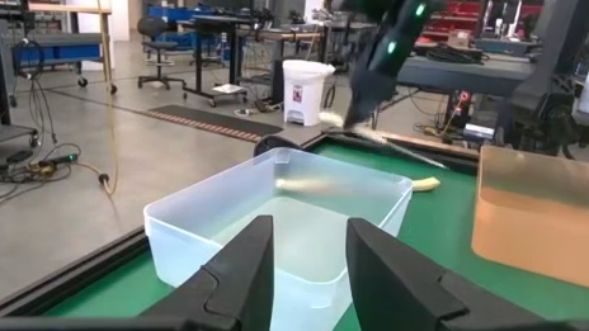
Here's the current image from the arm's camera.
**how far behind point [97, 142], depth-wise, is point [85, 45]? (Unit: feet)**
4.7 feet

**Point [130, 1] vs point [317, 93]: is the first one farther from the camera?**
yes

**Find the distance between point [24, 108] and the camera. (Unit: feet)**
12.6 feet

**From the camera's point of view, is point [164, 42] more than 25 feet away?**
no

